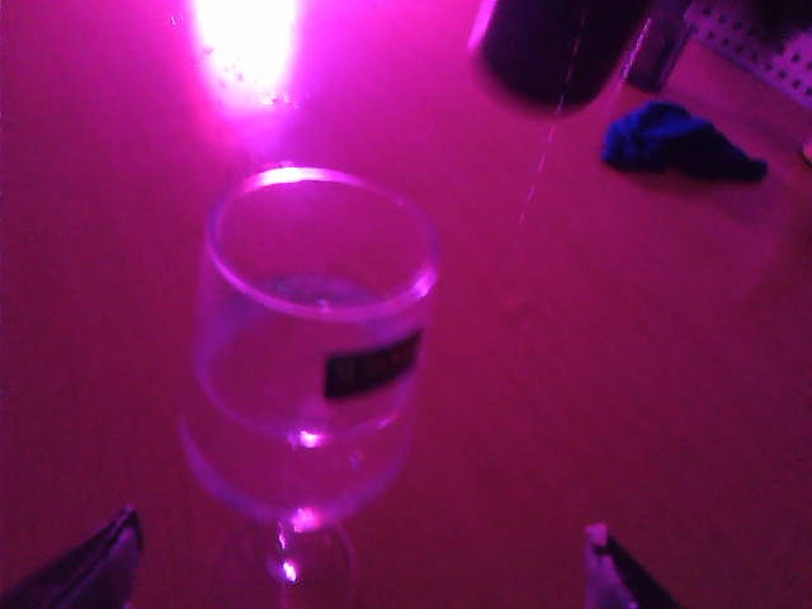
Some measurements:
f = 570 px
1. Compute the depth of the blue cloth in camera coordinates. I need it in inches. Tell me briefly.
Approximately 26.9 inches.
2. What's the overall length of the blue cloth (inches)? Answer in a sentence.
It's about 6.4 inches long.
